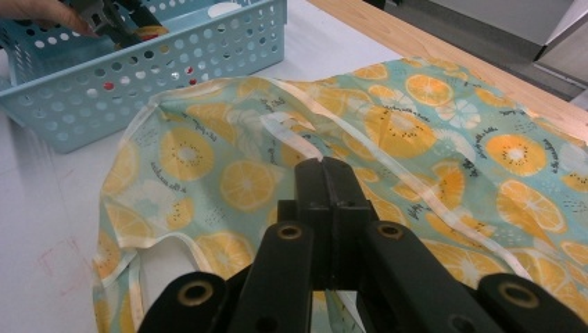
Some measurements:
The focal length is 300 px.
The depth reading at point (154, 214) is nine inches.
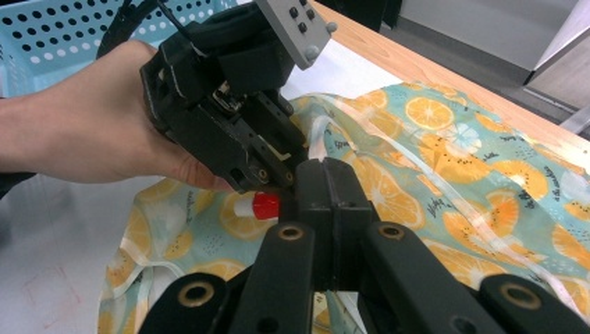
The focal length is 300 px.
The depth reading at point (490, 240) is nine inches.
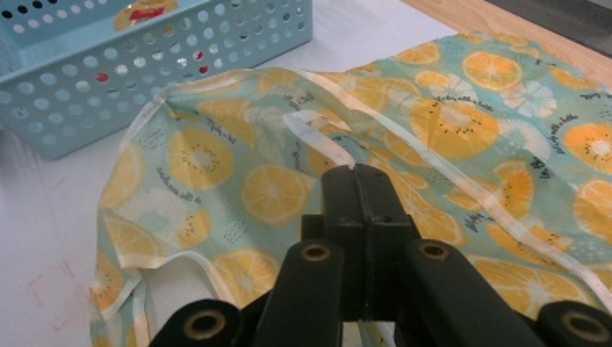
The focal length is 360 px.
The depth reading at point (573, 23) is fifty-three inches.
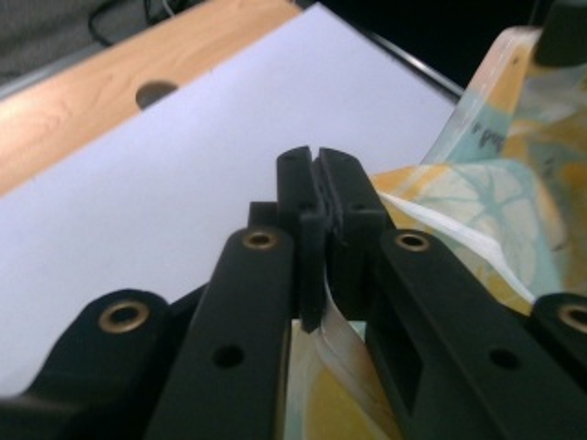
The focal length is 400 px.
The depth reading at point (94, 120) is fifteen inches.
